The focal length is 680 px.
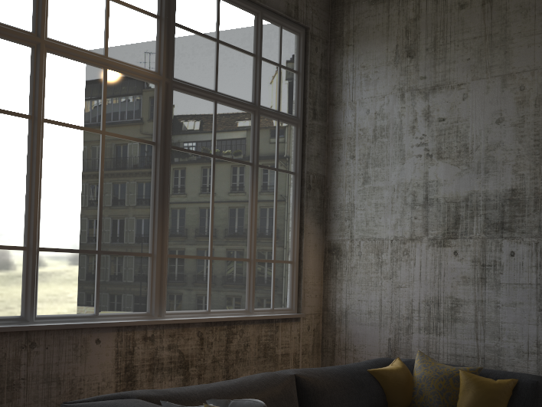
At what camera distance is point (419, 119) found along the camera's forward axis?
7.59 meters

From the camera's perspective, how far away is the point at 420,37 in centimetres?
770

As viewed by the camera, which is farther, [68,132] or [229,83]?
[229,83]

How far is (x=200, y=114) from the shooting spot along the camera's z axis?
686 cm

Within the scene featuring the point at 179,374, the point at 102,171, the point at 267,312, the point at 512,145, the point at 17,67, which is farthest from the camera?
the point at 267,312

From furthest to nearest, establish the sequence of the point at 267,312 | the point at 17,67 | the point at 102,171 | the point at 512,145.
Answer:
1. the point at 267,312
2. the point at 512,145
3. the point at 102,171
4. the point at 17,67

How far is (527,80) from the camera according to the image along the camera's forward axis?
22.5ft

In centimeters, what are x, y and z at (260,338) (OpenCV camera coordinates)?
(-11, 146, 729)

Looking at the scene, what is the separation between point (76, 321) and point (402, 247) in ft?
12.1

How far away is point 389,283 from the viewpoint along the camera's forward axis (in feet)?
25.0

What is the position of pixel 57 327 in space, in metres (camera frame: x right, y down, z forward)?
(-1.69, 0.98, 5.31)

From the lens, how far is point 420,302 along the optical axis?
24.1ft

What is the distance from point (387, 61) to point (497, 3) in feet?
4.36

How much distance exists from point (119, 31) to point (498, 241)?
4.18 metres

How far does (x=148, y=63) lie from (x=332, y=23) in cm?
298

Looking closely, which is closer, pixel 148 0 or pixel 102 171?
pixel 102 171

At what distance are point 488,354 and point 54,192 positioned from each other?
4461 mm

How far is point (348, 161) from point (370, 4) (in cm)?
183

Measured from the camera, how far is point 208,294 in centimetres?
681

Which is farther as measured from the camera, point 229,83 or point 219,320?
point 229,83

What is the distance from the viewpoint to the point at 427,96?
756cm

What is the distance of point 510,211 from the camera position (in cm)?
682

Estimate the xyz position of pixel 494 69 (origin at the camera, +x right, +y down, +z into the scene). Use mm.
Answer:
(2286, -1366, 7103)
